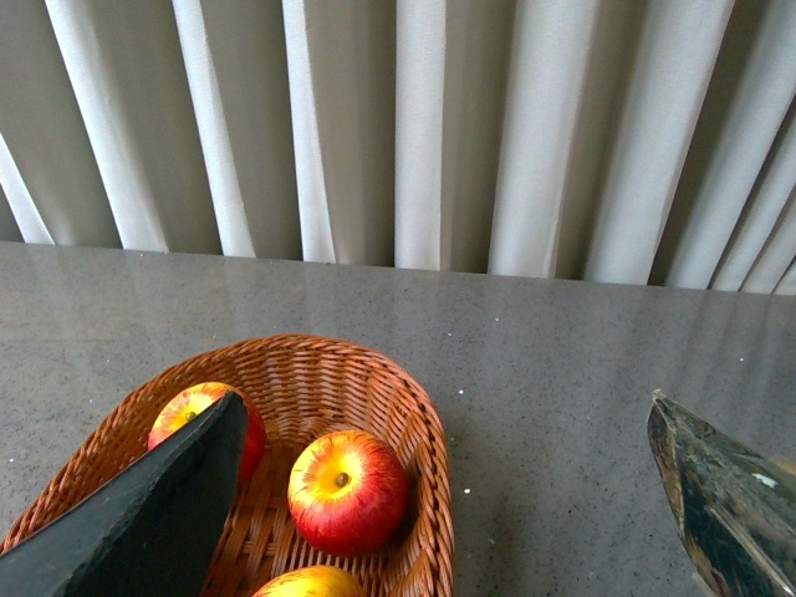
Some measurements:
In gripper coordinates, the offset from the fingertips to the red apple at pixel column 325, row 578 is 0.042 metres left, 0.155 metres down and 0.057 metres forward.
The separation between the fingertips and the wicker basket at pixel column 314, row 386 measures 0.323 metres.
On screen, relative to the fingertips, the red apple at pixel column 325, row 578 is lower.
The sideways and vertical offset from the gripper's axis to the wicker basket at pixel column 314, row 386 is 0.078 metres left and 0.195 metres down.
